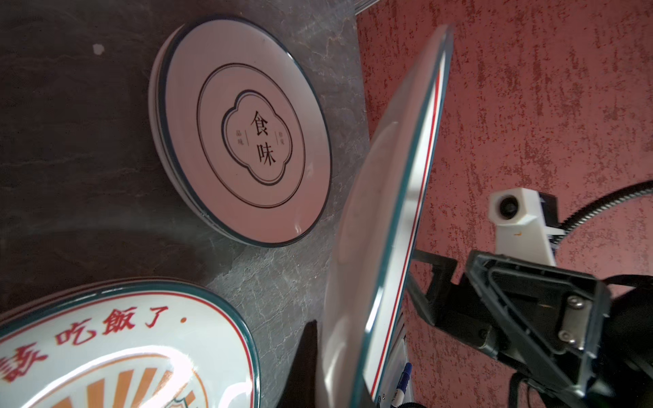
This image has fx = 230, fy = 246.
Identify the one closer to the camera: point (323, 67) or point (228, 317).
Should be point (228, 317).
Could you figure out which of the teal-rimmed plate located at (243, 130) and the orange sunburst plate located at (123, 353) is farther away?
The teal-rimmed plate, by depth.
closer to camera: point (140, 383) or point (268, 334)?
Point (140, 383) sits closer.
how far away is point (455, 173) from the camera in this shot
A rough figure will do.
About 0.50 m from the camera.
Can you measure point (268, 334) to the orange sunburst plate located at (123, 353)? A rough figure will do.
They're about 0.14 m apart.
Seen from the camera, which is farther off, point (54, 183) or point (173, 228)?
My answer is point (173, 228).
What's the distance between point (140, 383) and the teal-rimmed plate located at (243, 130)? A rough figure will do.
They're about 0.18 m apart.
